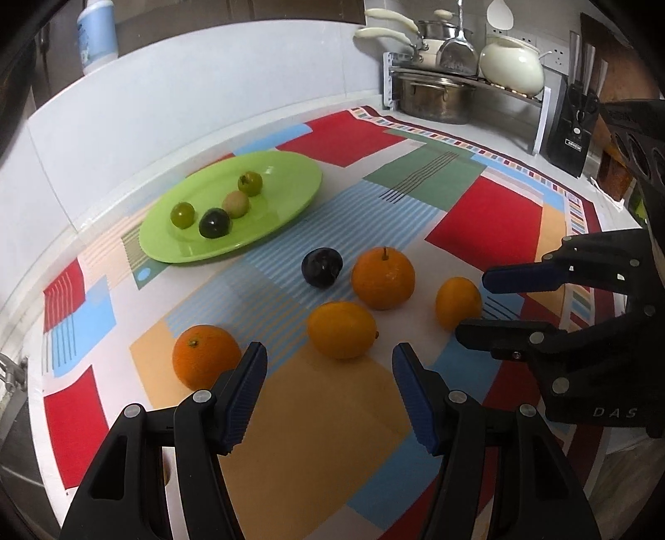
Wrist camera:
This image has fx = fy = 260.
Query: Give me the direct distance from the surface at (239, 335) to the surface at (503, 460).
Result: 15.7 centimeters
Query: How much further from the camera does the surface at (255, 138) appear to be than the surface at (354, 193)?
Result: 11.2 centimeters
Query: In terms of distance from the camera, does the surface at (296, 378) exceed the surface at (239, 335)? (yes/no)
Result: no
Query: which of the surface at (355, 190) and the surface at (237, 231) does the camera see from farther away
Result: the surface at (355, 190)
Query: For this image, is the surface at (503, 460) less than 10 centimeters away from the camera? (yes/no)
Result: yes
